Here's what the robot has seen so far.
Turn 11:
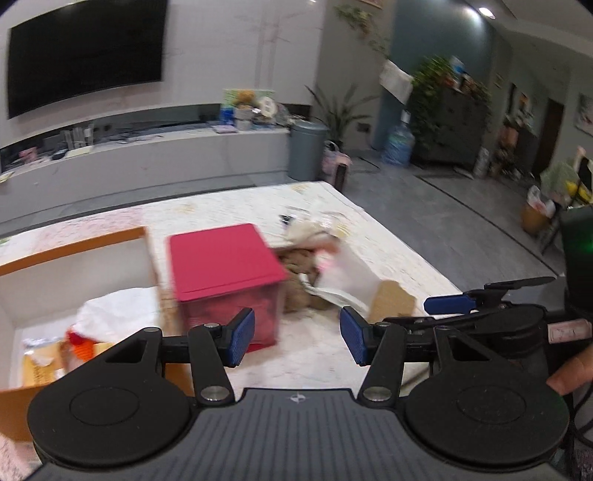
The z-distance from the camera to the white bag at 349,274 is 0.38 metres.
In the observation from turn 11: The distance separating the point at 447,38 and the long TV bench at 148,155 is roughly 3.17 metres.
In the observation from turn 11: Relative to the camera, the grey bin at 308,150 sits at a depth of 1.73 metres.
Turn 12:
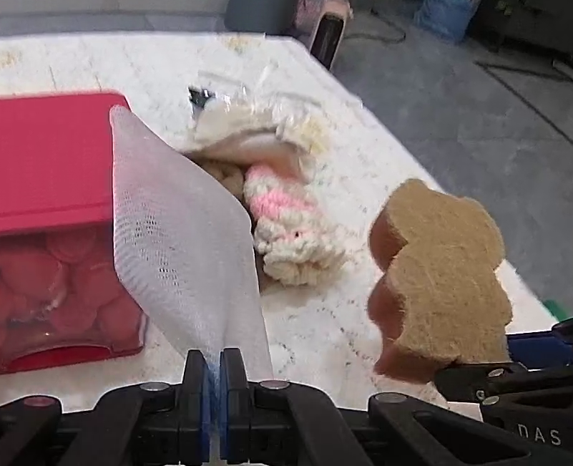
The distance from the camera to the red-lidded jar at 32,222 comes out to 0.21 metres.
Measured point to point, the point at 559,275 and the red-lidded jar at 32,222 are 1.33 metres apart.
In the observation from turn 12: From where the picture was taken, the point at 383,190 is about 0.52 metres away.
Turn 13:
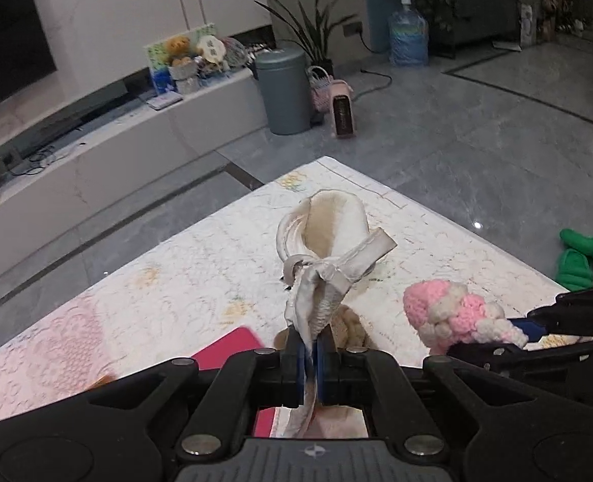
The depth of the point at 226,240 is 0.61 metres.
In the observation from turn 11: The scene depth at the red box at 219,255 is 0.29 metres.
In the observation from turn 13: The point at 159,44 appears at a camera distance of 1.58 metres.
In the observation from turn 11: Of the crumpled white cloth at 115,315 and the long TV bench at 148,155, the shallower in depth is the crumpled white cloth.
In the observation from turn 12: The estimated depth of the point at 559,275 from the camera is 1.25 metres.
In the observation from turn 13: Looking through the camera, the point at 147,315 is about 0.52 metres away.
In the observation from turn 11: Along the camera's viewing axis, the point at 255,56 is 1.57 metres out.
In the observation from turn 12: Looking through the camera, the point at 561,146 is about 1.91 metres away.
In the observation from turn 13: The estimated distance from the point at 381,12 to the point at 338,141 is 1.29 metres.
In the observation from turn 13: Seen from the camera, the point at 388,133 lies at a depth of 1.61 metres.
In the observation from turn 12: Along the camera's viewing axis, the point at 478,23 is 2.57 metres out.
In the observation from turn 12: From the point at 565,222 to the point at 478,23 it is 1.54 metres.
